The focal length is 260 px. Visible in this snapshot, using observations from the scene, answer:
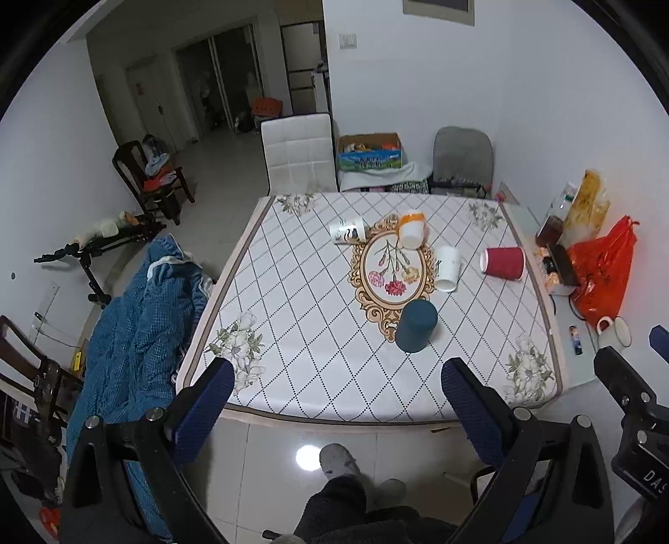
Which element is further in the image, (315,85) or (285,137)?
(315,85)

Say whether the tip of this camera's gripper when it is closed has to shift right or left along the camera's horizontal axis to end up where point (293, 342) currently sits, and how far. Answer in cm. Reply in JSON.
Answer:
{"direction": "left", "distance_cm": 9.4}

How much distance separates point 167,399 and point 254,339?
634mm

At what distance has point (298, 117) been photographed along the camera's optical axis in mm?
1205

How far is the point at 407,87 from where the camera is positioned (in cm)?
107.1

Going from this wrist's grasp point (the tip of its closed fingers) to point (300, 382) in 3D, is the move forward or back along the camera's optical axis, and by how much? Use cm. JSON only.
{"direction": "forward", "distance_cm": 34.0}

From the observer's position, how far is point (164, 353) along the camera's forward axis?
2.727 ft

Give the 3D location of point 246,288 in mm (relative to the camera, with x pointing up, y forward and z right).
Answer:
(-9, 624, -232)

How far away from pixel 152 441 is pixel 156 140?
4.539 metres

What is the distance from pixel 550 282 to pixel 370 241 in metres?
0.541

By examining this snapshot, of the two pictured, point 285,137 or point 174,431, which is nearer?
point 174,431

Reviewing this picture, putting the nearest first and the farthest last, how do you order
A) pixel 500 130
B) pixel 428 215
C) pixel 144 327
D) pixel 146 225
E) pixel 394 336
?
pixel 394 336 → pixel 428 215 → pixel 144 327 → pixel 500 130 → pixel 146 225

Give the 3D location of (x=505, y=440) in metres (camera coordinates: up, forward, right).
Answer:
(-0.053, 0.061, 0.058)

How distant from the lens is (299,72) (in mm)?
2835

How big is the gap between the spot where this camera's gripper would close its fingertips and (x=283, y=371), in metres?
0.398

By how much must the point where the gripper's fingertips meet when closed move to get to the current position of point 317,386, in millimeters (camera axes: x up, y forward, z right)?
(-162, 333, -39)

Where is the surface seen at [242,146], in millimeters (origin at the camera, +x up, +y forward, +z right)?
(2130, 3322, -1470)

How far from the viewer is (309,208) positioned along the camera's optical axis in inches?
31.89

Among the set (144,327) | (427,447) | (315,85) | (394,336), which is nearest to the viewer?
(394,336)

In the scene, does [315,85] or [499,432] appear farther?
[315,85]

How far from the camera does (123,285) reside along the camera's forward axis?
1691mm

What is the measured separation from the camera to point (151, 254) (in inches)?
40.61

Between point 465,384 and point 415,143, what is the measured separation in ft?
5.220

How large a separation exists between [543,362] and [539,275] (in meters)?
0.272

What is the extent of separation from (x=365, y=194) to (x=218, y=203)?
2041 millimetres

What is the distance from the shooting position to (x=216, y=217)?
2164 millimetres

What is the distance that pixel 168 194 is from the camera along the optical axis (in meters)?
2.002
